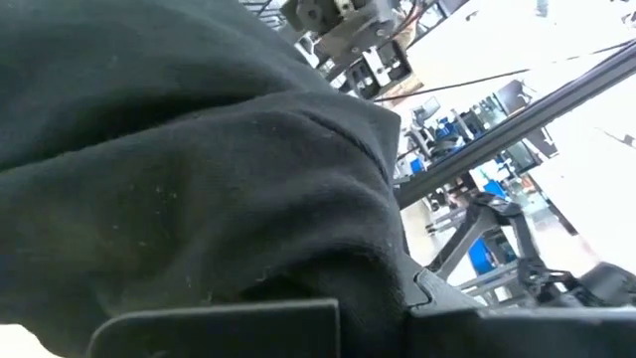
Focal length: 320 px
**Question:** whether the cloth near (199, 179) is farther from the viewer than the point at (521, 344)
**Answer:** Yes

**Question:** What's the front-to-back distance from the point at (133, 200) to the point at (578, 81), relative to the camera?
**Answer:** 428mm

**Question:** Looking at this photo, what's the depth of the point at (132, 202)?
**Answer:** 72mm

**Question:** What depth would a depth sensor at the camera report for the point at (491, 144)?
**Answer:** 561mm

**Question:** How far away from the viewer does the point at (262, 268) sit?
**Answer:** 64mm

